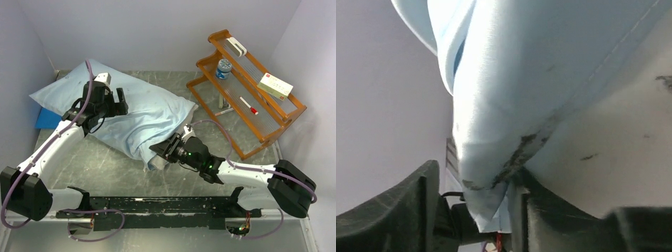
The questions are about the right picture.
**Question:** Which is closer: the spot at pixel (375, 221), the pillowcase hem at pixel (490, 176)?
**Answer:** The spot at pixel (375, 221).

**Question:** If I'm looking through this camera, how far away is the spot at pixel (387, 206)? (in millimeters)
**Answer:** 85 mm.

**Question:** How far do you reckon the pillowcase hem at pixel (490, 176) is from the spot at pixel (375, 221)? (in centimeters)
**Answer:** 5.4 cm.

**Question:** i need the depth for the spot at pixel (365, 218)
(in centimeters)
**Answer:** 7.6 cm.

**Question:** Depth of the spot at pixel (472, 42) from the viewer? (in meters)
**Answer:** 0.093 m.

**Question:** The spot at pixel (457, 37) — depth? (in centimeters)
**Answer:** 11.2 cm.

